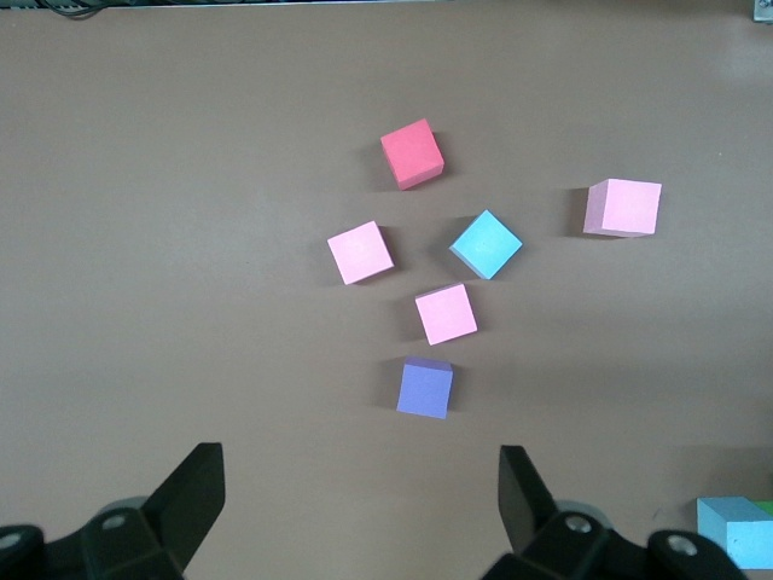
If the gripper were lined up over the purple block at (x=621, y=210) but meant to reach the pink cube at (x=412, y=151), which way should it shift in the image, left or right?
left
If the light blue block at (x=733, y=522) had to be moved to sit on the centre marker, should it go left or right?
left
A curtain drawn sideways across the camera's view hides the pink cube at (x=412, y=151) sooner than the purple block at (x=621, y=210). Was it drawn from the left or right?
left
